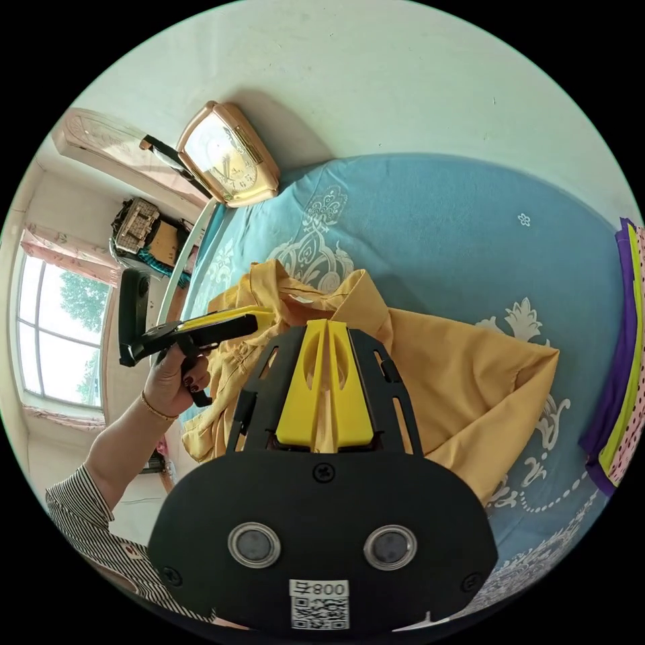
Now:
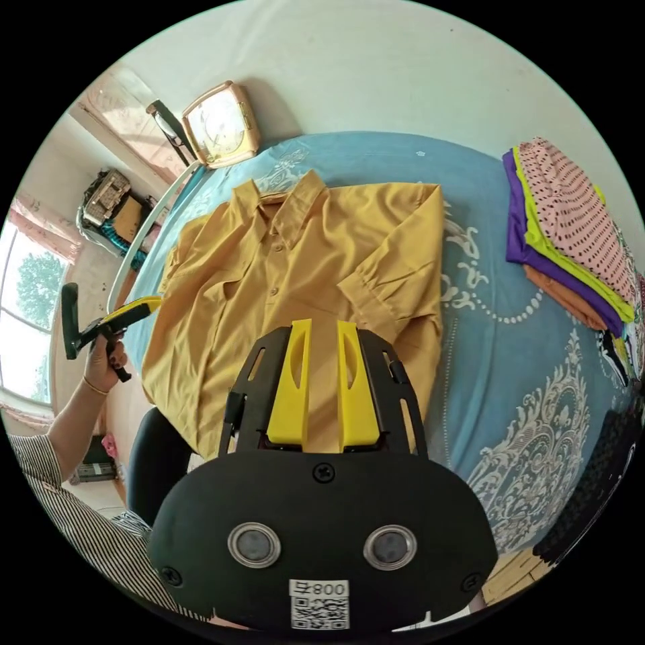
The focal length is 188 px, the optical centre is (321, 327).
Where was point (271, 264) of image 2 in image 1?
hidden
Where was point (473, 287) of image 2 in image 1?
[526, 486]
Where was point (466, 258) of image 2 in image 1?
[539, 450]
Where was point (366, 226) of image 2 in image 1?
[435, 408]
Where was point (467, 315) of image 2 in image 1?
[503, 512]
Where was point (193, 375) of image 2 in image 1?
hidden
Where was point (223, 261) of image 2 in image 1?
hidden
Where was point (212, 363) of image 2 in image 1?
hidden
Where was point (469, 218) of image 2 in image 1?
[570, 381]
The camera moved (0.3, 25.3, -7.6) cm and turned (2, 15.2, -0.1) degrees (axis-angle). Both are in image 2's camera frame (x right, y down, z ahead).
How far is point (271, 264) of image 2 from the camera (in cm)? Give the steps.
Same point in image 1: hidden, so can't triangulate
Estimated depth ≈ 29.9 cm
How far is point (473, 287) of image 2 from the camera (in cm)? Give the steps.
Same point in image 1: (526, 486)
Lens distortion: too large to triangulate
Estimated depth ≈ 21.4 cm
